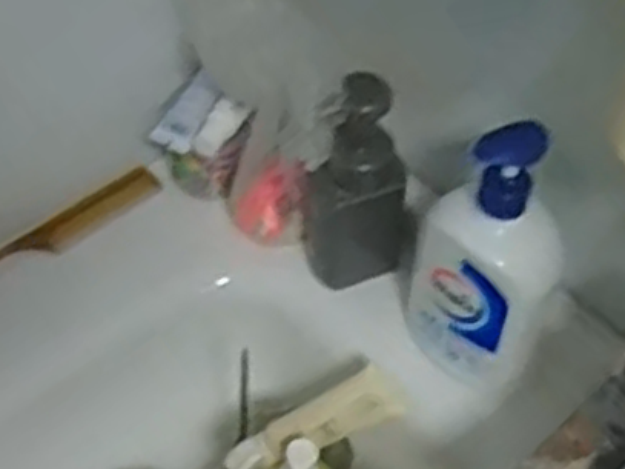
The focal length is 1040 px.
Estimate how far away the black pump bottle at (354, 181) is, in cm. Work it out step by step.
Opposite edges: (352, 71), (352, 286)
True size ~ 14.2 cm
Size in the image = 286 - 71 = 215 px
Distance = focal length * true size / size in the image = 1040 * 14.2 / 215 = 68.7 cm
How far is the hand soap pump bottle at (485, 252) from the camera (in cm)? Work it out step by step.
Opposite edges: (541, 124), (443, 368)
True size ~ 16.0 cm
Size in the image = sqrt((541 - 443)**2 + (368 - 124)**2) = 263 px
Distance = focal length * true size / size in the image = 1040 * 16.0 / 263 = 63.3 cm
